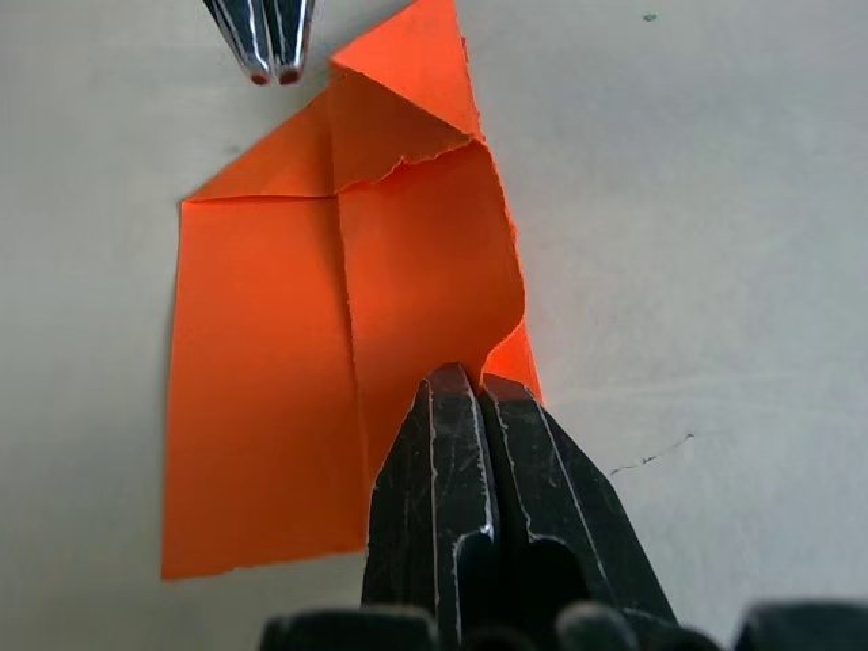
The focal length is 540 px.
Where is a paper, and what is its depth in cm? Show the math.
Pixel: (347, 265)
Opposite edges: (177, 307), (517, 257)
Size in pixels = sqrt((517 - 177)^2 + (307 - 257)^2) = 344 px
Physical size ≈ 7.3 cm
Distance from the camera = focal length * physical size / size in pixels = 540 * 7.3 / 344 = 11.5 cm
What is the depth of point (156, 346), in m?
0.106
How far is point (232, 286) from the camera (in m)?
0.117
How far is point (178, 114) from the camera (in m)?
0.126
